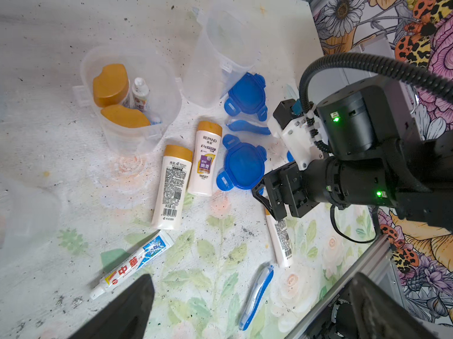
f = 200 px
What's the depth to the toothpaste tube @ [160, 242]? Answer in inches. 11.5 inches or so.
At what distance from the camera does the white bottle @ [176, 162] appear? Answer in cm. It's 30.6 centimeters away.
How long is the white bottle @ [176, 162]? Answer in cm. I'd say 11.8 centimeters.
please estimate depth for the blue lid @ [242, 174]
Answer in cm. The camera is 37.2 centimeters from the blue lid @ [242, 174].
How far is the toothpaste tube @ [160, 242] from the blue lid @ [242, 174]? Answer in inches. 6.6 inches
